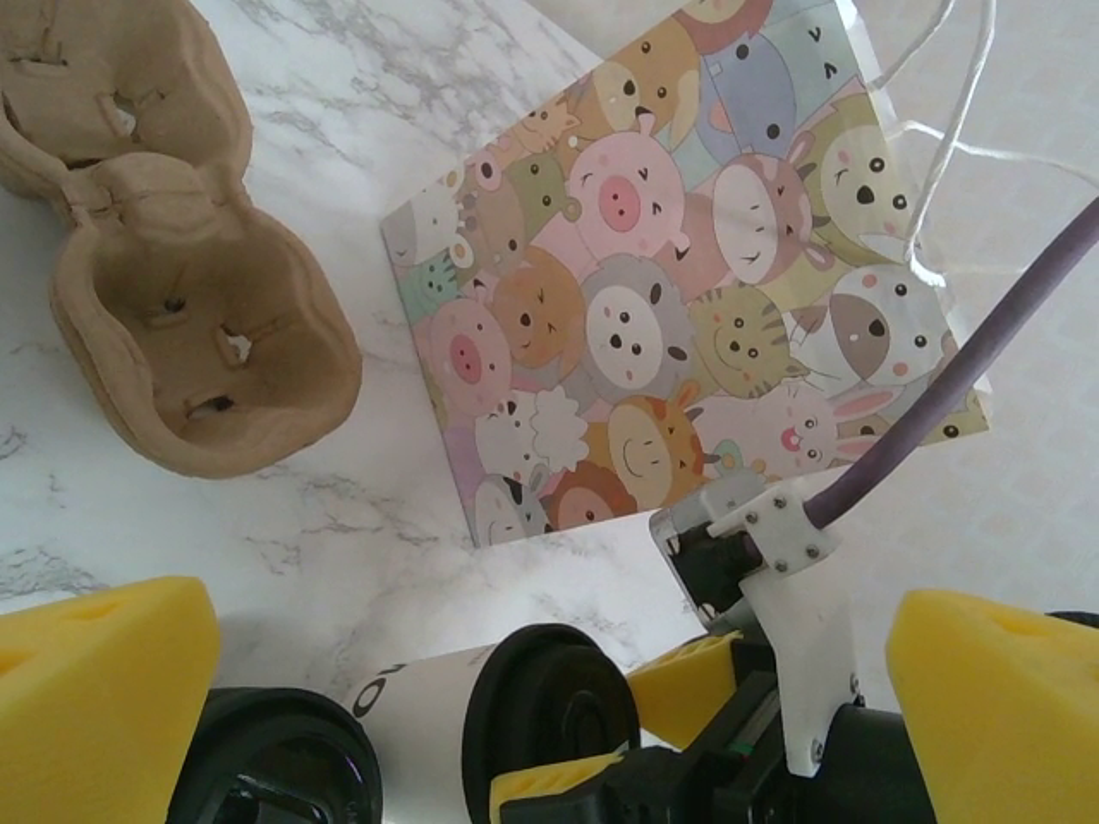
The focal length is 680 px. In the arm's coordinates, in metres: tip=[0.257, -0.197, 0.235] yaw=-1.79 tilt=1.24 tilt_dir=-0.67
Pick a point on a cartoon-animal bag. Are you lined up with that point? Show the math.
Cartoon-animal bag: at (658, 296)
Going straight down, the gripper lands at: (21, 697)
Error right in the picture ~ 0.149 m
Error up in the picture ~ 0.180 m
Picture right, in the arm's axes = (cos(yaw), sin(yaw)) = (cos(-1.79), sin(-1.79)) = (-0.217, -0.976)
Picture up, in the arm's axes = (-sin(yaw), cos(yaw)) = (0.976, -0.217)
Move = error right * picture right + error up * picture up = 0.149 * (-0.217, -0.976) + 0.180 * (0.976, -0.217) = (0.143, -0.184) m
Goal = tip + move = (0.257, -0.197) + (0.143, -0.184) = (0.400, -0.381) m
Distance to move = sqrt(0.143**2 + (-0.184)**2) = 0.233 m
Lined up (within 0.02 m)? 0.233 >= 0.02, so no
